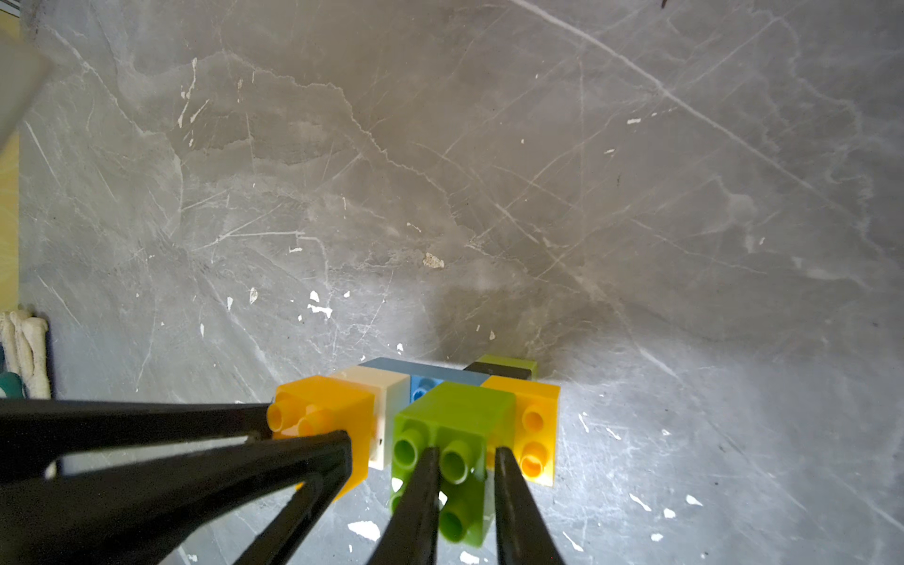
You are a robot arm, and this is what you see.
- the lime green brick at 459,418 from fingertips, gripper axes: left by 0.002 m; up by 0.014 m; forward by 0.003 m
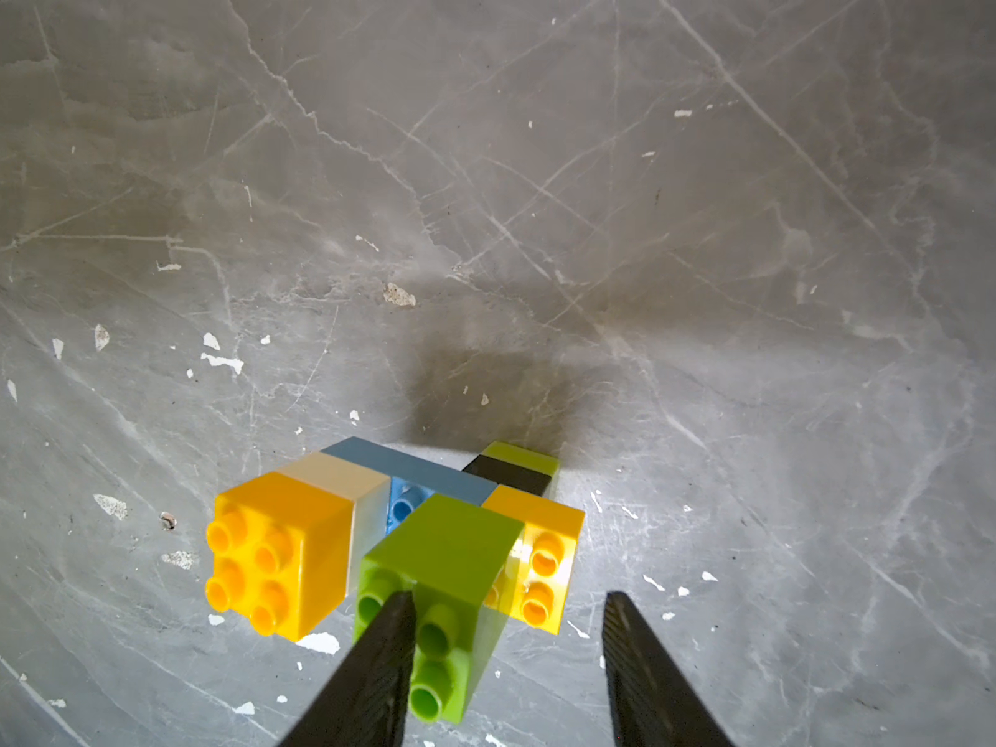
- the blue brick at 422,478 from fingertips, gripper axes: left by 0.027 m; up by 0.000 m; forward by 0.043 m
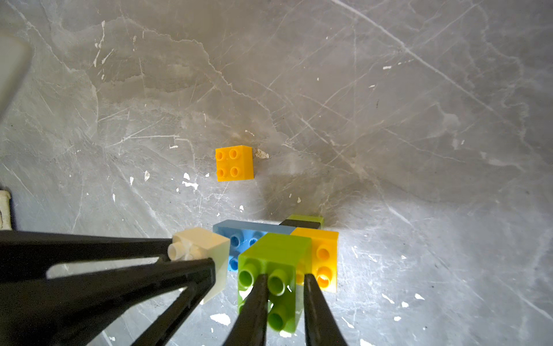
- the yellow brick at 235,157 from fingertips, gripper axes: left by 0.045 m; up by 0.022 m; forward by 0.098 m
